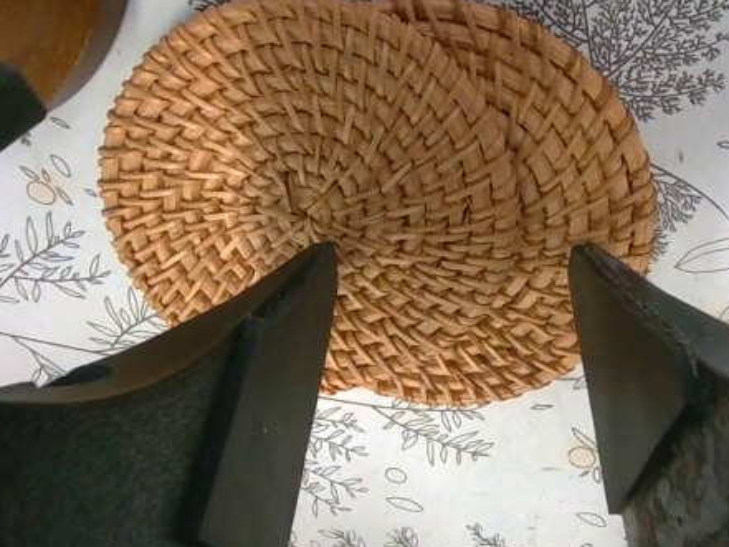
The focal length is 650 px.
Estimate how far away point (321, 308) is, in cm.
13.2
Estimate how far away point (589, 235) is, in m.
0.151
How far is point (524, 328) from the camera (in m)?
0.162
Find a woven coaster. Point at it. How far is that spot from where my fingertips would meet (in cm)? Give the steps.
Where the fingertips would meet: pixel (452, 258), depth ~ 14.9 cm
Woven coaster: pixel (290, 121), depth ~ 14.4 cm
Ahead = object depth - fingertip depth = 14.4 - 14.9 = -0.5 cm
Right of the fingertips ~ -3.6 cm
Down from the fingertips ~ -3.1 cm
Straight-line distance = sqrt(ahead**2 + right**2 + down**2) = sqrt((-0.5)**2 + (-3.6)**2 + (-3.1)**2) = 4.8 cm
